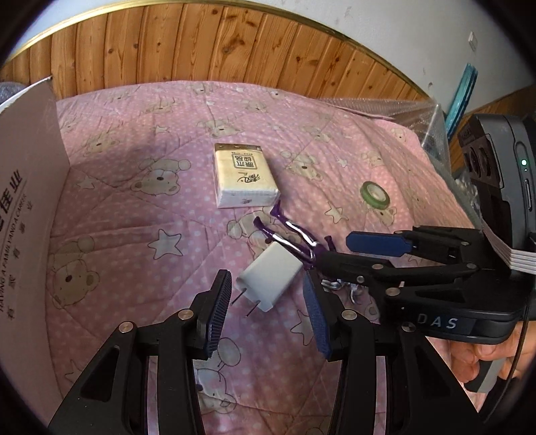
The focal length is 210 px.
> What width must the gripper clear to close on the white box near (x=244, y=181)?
0.053 m
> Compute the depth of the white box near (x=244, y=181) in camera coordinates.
0.177 m
